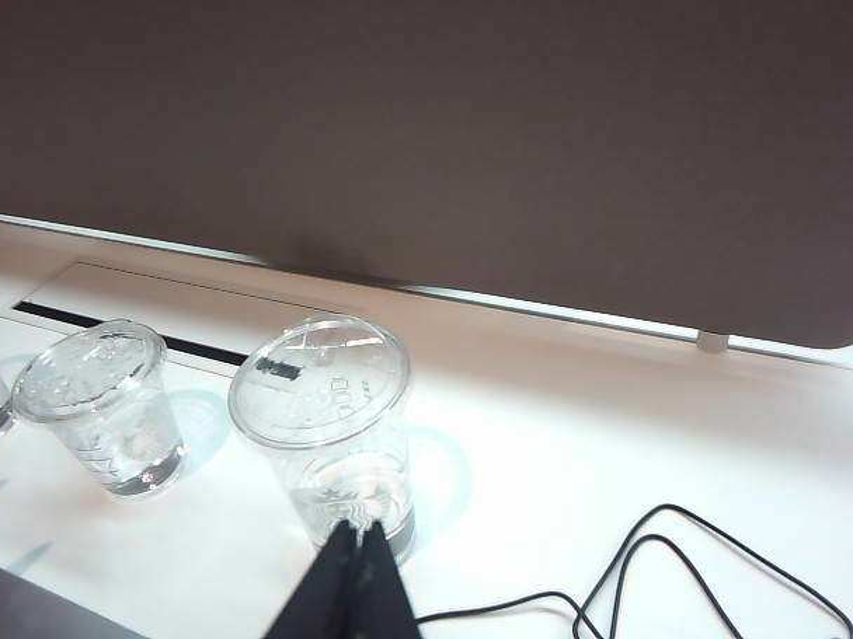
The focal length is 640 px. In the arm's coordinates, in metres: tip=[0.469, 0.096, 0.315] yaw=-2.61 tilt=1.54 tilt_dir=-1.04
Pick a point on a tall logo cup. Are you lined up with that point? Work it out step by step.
Tall logo cup: pixel (327, 437)
Where the gripper would land if lowered vertically: below the image
Error right in the image ≈ -0.053 m
Error up in the image ≈ 0.156 m
Image right, in the arm's axes = (cos(yaw), sin(yaw)) = (cos(-2.61), sin(-2.61)) = (-0.862, -0.507)
Image up, in the arm's axes = (-sin(yaw), cos(yaw)) = (0.507, -0.862)
Move = error right * image right + error up * image up = -0.053 * (-0.862, -0.507) + 0.156 * (0.507, -0.862) = (0.125, -0.108) m
Target = tip + move = (0.469, 0.096) + (0.125, -0.108) = (0.594, -0.012) m
Distance to move = sqrt(0.125^2 + (-0.108)^2) = 0.165 m
Lined up (within 0.02 m)? 0.165 >= 0.02, so no
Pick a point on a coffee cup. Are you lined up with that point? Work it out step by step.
Coffee cup: pixel (104, 422)
Where the gripper would land if lowered vertically: below the image
Error right in the image ≈ -0.220 m
Error up in the image ≈ 0.236 m
Image right, in the arm's axes = (cos(yaw), sin(yaw)) = (cos(-2.61), sin(-2.61)) = (-0.862, -0.507)
Image up, in the arm's axes = (-sin(yaw), cos(yaw)) = (0.507, -0.862)
Move = error right * image right + error up * image up = -0.220 * (-0.862, -0.507) + 0.236 * (0.507, -0.862) = (0.309, -0.092) m
Target = tip + move = (0.469, 0.096) + (0.309, -0.092) = (0.778, 0.004) m
Distance to move = sqrt(0.309^2 + (-0.092)^2) = 0.322 m
Lined up (within 0.02 m)? 0.322 >= 0.02, so no
